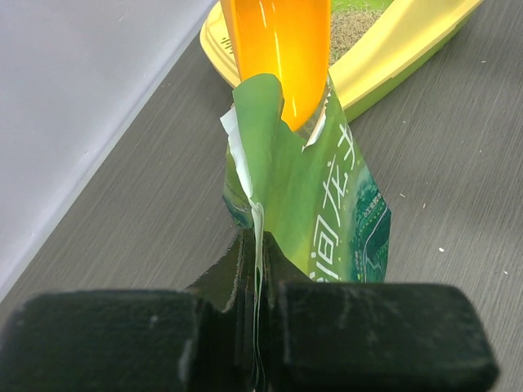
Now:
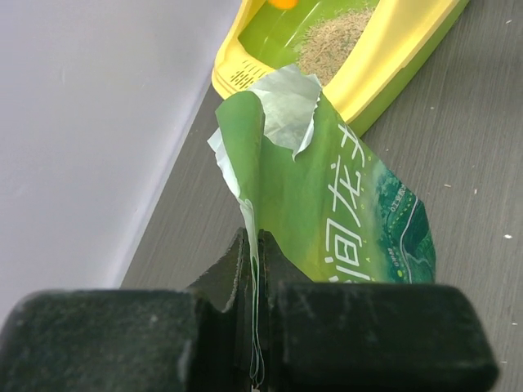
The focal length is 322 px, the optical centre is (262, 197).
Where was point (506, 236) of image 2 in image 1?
[439, 249]
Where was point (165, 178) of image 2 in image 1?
[125, 126]
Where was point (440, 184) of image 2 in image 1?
[396, 192]
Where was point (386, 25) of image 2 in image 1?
[388, 33]
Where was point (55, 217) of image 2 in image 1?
out of view
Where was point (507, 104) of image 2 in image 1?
[466, 135]
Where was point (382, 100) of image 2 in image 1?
[364, 102]
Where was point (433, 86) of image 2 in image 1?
[409, 101]
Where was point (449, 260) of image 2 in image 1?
[389, 261]
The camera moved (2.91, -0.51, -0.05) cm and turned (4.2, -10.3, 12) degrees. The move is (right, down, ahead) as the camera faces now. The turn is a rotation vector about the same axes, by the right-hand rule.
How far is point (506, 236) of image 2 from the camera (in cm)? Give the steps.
Match in image 1: (439, 249)
Lens distortion: small
With the camera's turn undone = (439, 249) rotated by (-4.2, 10.3, -12) degrees = (537, 232)
Disparity in x = 537 − 506 = 31 px
Pixels from centre = 537 − 262 = 275 px
Depth = (focal length × move right − pixels from centre × move ahead) ÷ disparity = (322 × 2.91 − 275 × (-0.05)) ÷ 31 = (937.02 − (-13.75)) ÷ 31 = 950.77 ÷ 31 = 30.7 cm
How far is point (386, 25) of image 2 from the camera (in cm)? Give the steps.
Match in image 1: (388, 33)
Lens distortion: small
With the camera's turn undone = (388, 33) rotated by (-4.2, 10.3, -12) degrees = (416, 21)
Disparity in x = 416 − 386 = 30 px
Pixels from centre = 416 − 262 = 154 px
Depth = (focal length × move right − pixels from centre × move ahead) ÷ disparity = (322 × 2.91 − 154 × (-0.05)) ÷ 30 = (937.02 − (-7.7)) ÷ 30 = 944.72 ÷ 30 = 31.5 cm
